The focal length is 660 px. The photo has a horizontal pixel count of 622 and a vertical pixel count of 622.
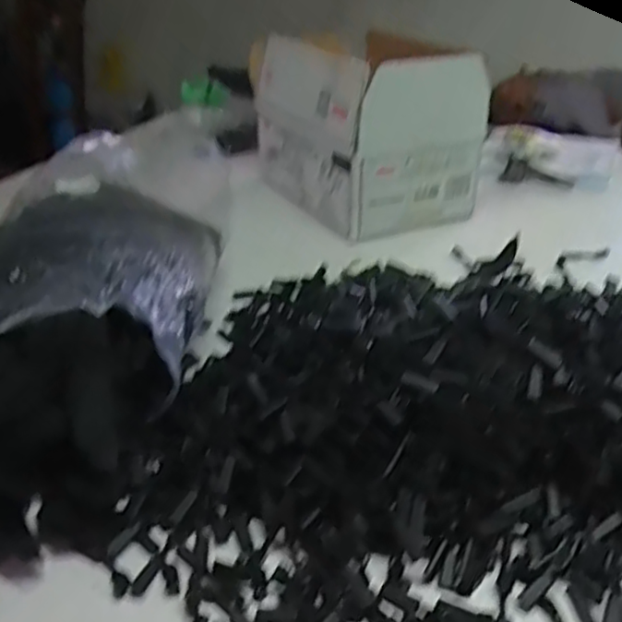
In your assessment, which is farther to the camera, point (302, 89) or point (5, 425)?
point (302, 89)

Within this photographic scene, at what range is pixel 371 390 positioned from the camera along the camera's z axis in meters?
0.401

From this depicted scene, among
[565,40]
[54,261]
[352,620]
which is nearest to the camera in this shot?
[352,620]

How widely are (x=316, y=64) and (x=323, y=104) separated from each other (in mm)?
47

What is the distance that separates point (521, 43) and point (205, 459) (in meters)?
2.302

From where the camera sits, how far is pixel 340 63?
731mm

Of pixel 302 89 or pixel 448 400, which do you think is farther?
pixel 302 89

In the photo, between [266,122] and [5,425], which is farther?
[266,122]

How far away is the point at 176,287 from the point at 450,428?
0.219 m

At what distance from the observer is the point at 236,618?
0.361 m

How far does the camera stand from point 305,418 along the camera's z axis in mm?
408

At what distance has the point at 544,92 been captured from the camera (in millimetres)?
2032

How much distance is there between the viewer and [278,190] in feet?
2.994

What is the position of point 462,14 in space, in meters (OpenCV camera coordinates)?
(0.520, -1.016, 2.270)

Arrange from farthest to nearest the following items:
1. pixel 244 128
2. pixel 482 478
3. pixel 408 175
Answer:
pixel 244 128 > pixel 408 175 > pixel 482 478

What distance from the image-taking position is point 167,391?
0.457 metres

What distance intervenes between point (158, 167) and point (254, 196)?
0.244m

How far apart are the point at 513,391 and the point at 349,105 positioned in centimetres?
43.2

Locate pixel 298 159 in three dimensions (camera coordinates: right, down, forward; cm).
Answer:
(-1.6, -19.6, 85.8)

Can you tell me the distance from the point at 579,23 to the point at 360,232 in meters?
1.949

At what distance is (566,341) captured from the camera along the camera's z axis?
421mm

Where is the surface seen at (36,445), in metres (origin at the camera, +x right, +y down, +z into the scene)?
(-0.179, 0.088, 0.433)

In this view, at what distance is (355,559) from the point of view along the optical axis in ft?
1.261
